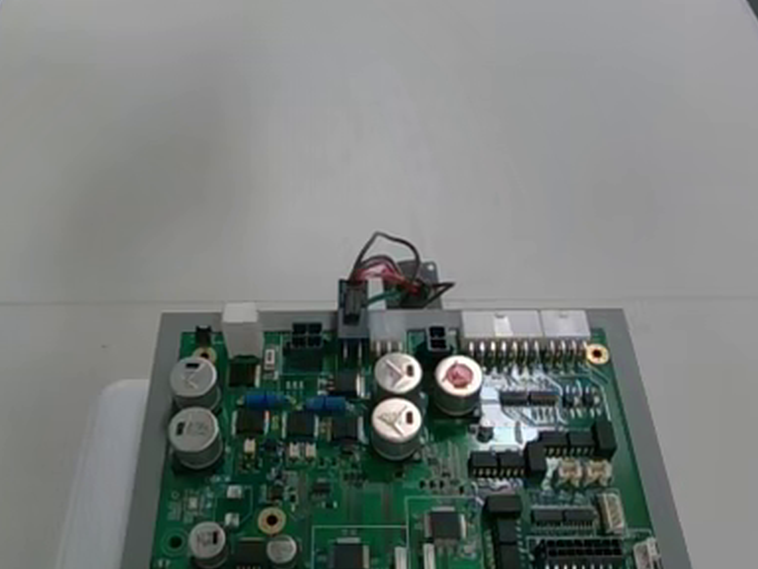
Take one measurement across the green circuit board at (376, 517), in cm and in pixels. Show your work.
Real span ~ 17.0 cm
Edges: (158, 518), (647, 516)
Span in the image = sqrt((647 - 158)**2 + (518 - 516)**2) = 489 px
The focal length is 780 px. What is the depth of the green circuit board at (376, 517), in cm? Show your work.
Distance = focal length * real span / span in the image = 780 * 17.0 / 489 = 27.1 cm
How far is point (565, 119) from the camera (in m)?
0.615
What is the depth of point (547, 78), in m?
0.650
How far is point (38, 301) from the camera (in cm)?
51.4
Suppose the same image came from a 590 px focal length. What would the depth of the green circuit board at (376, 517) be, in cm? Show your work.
Distance = focal length * real span / span in the image = 590 * 17.0 / 489 = 20.5 cm
